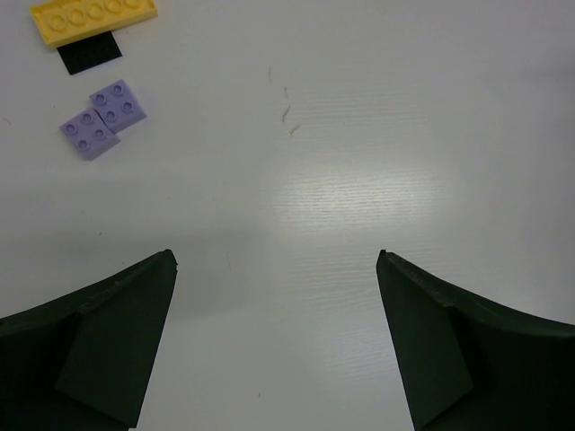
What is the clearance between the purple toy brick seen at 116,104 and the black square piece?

~2.8 centimetres.

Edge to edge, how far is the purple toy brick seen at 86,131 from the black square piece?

~4.0 centimetres.

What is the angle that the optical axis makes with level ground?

~82 degrees.

